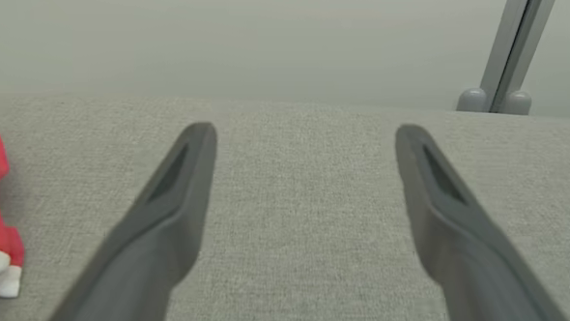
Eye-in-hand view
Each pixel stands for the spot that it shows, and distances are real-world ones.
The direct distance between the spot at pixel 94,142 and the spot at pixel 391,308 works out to 22.9 centimetres.
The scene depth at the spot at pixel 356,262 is 25.4 centimetres.
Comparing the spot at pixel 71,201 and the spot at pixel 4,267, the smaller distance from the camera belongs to the spot at pixel 4,267.
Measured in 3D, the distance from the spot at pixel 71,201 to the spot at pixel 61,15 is 46.2 centimetres.
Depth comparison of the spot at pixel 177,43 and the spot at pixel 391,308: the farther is the spot at pixel 177,43.
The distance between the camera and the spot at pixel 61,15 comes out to 64.9 centimetres.
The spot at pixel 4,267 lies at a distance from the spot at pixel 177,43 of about 49.0 centimetres.
